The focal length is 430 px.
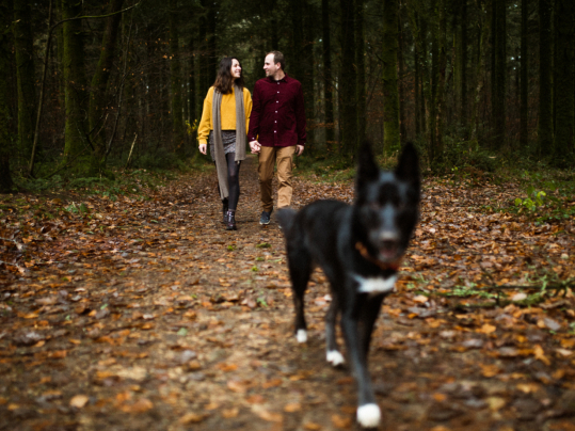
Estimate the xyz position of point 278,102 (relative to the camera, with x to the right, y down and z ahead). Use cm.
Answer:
(-15, -198, 751)

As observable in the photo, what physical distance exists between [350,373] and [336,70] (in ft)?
77.1

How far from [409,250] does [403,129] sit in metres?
26.6

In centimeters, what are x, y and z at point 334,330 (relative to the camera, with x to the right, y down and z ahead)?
(35, 85, 317)

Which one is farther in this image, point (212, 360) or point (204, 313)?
point (204, 313)

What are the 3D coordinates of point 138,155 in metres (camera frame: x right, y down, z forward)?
(-6.66, -2.70, 19.38)

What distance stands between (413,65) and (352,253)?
3085cm

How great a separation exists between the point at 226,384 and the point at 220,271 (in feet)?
8.80

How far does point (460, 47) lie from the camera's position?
25992 mm

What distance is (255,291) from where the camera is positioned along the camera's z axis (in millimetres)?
4831

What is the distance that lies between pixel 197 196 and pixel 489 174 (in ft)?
28.1

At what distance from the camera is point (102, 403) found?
112 inches

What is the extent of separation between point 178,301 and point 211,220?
4.82m

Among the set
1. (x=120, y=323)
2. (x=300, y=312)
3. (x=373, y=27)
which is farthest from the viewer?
(x=373, y=27)

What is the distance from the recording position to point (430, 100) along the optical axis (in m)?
12.2

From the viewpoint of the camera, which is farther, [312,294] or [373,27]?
[373,27]

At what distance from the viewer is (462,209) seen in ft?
28.8

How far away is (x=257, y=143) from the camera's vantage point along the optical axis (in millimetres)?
7689

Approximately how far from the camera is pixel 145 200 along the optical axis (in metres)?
11.8

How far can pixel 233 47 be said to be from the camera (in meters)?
29.6

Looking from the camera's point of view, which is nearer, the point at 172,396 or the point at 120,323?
the point at 172,396

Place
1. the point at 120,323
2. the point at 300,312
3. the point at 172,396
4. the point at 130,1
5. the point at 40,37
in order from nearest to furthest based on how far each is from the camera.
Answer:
the point at 172,396 → the point at 300,312 → the point at 120,323 → the point at 130,1 → the point at 40,37

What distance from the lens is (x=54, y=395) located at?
2.95 m
